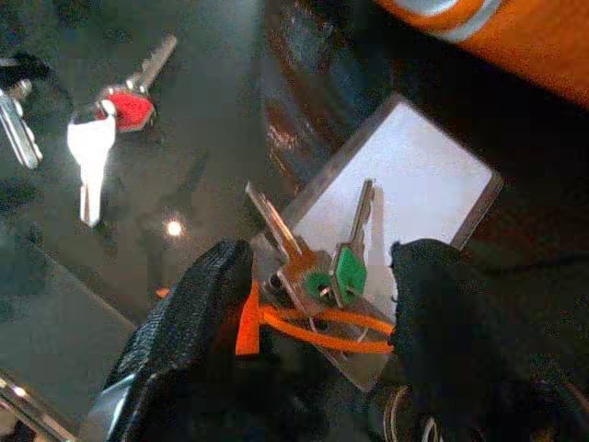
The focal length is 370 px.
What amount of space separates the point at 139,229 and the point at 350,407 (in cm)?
9.2

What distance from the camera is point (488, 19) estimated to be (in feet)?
0.44

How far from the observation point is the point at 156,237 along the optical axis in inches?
5.09

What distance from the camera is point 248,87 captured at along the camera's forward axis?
15.5 cm

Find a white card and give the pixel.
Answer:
[414,175]

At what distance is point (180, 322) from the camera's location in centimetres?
6.9

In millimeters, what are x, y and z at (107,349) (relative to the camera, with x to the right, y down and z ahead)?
(-58, 41, 115)

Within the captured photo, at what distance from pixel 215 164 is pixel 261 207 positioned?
2.5 cm

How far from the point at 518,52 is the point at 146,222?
0.490ft

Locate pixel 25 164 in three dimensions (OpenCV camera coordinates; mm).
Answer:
(-93, -18, 128)

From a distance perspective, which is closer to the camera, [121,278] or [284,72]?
[121,278]

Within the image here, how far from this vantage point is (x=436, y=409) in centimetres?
7.4

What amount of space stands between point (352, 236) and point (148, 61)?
4.25 inches

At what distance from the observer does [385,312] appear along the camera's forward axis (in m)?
0.13

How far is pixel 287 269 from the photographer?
0.13 meters

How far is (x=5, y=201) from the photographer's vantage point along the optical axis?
0.12 meters

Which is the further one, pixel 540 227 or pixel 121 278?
pixel 540 227

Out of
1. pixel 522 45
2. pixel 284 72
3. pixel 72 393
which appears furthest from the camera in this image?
pixel 284 72
